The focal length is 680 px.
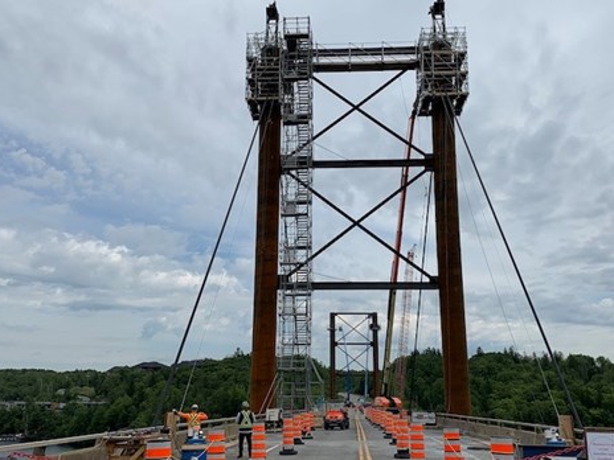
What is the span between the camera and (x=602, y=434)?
37.0 ft

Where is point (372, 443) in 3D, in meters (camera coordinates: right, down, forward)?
(2.70, 8.81, 27.78)

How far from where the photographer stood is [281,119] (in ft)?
129

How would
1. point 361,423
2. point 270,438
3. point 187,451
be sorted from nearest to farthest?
point 187,451
point 270,438
point 361,423

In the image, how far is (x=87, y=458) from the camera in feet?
47.5

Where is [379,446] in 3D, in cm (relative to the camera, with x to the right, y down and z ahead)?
(280, 839, 2614)

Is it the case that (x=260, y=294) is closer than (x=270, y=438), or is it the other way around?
(x=270, y=438)

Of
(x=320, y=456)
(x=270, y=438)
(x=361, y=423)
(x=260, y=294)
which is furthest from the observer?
(x=361, y=423)

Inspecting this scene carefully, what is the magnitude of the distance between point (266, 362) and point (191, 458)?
66.8 feet

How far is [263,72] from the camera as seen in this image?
3942 cm

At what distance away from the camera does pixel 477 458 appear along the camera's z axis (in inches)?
829

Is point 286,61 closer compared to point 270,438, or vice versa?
point 270,438

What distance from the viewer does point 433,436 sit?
3305 cm

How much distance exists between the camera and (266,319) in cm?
3582

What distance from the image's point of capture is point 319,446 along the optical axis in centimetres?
2584

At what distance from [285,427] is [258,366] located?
13083mm

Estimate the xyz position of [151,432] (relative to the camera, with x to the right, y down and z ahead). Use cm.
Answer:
(-405, 530, 1780)

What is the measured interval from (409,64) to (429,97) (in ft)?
8.67

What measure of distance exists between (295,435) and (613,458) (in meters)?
17.4

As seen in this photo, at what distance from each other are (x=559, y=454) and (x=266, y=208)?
2618cm

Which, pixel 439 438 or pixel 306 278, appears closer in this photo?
pixel 439 438

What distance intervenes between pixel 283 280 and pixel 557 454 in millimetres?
26846

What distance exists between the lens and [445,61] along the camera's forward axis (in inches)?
1553
